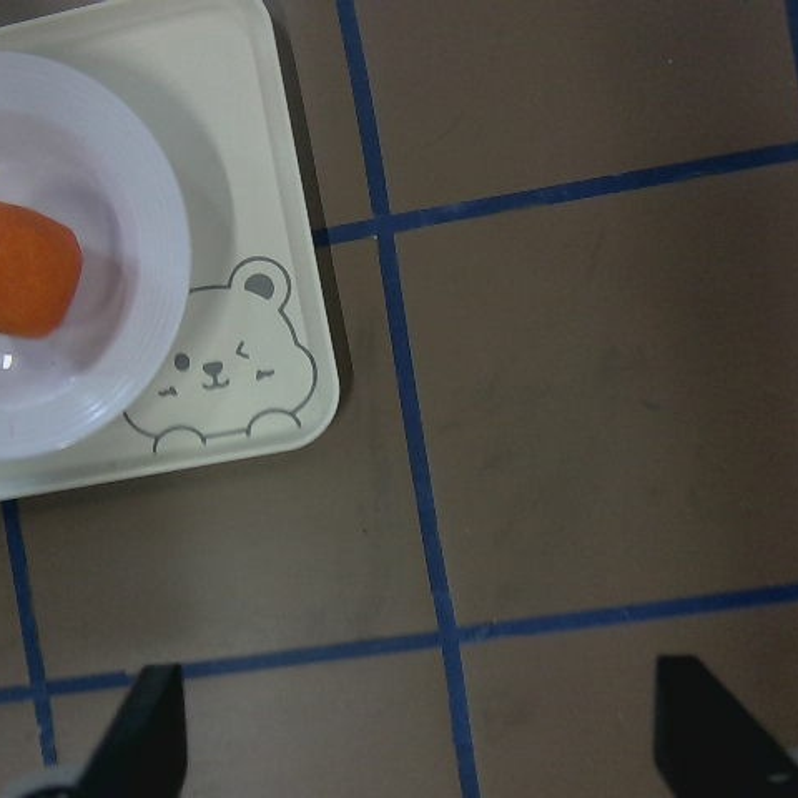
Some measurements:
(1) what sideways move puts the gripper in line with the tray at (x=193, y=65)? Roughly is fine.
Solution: 11 cm left.
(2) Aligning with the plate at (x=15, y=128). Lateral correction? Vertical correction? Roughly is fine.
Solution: 21 cm left, then 18 cm up.
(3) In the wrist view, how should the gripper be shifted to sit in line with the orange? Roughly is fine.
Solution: 20 cm left, then 10 cm up.
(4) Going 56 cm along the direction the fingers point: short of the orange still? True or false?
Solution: False.
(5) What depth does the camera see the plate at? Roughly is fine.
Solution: 44 cm.
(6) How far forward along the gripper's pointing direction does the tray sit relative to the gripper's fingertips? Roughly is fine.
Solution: 30 cm.
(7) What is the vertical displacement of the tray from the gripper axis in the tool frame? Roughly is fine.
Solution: 21 cm up.
